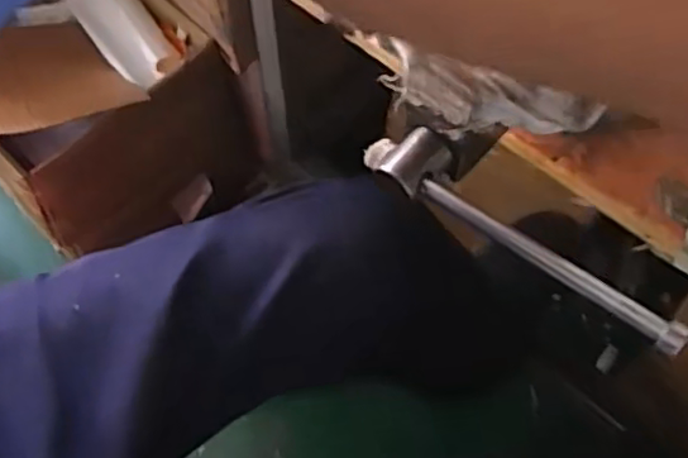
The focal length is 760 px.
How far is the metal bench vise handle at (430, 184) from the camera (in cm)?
30.9
